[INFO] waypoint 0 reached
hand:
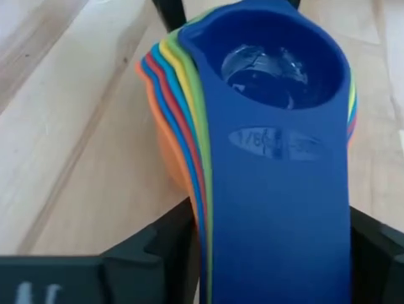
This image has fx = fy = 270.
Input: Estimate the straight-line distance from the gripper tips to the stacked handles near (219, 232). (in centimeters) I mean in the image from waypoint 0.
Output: 4.5
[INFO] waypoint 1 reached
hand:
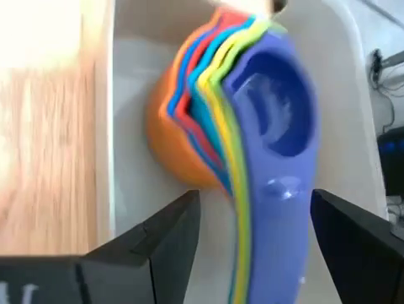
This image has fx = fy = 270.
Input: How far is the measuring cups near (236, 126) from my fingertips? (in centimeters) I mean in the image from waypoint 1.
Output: 3.1
